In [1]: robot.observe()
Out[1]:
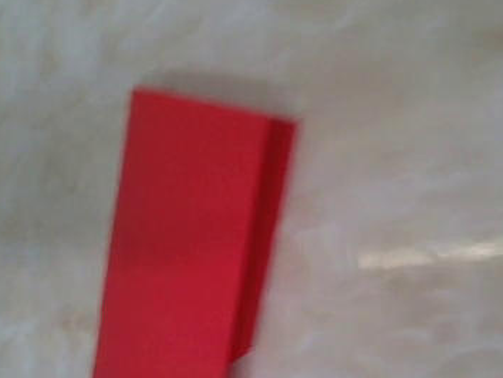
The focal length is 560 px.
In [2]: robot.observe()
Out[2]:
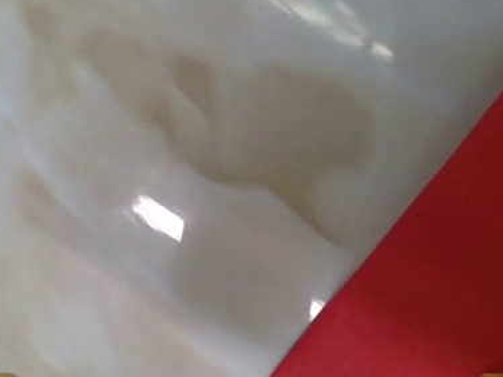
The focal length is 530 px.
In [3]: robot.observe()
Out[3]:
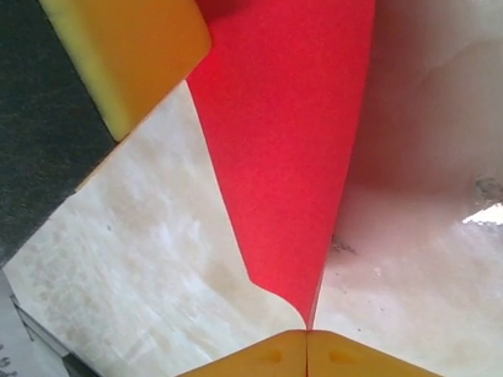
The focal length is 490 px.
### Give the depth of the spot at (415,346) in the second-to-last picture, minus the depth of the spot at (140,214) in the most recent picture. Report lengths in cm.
-14

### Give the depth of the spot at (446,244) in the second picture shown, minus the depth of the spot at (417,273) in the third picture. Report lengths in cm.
-3

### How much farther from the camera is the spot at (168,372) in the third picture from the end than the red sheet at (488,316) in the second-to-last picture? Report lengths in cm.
15

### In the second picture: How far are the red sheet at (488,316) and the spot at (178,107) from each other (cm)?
7

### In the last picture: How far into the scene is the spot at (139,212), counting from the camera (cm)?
24

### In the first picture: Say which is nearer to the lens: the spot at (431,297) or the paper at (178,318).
spot at (431,297)

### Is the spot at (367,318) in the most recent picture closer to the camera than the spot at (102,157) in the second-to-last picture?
No

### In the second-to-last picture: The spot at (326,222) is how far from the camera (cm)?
10

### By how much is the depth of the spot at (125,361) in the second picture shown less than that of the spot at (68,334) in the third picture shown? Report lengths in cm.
37

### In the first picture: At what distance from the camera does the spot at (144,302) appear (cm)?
25

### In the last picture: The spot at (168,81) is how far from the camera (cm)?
10

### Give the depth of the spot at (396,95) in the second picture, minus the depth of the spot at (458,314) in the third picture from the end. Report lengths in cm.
-9

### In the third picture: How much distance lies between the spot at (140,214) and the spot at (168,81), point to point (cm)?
15

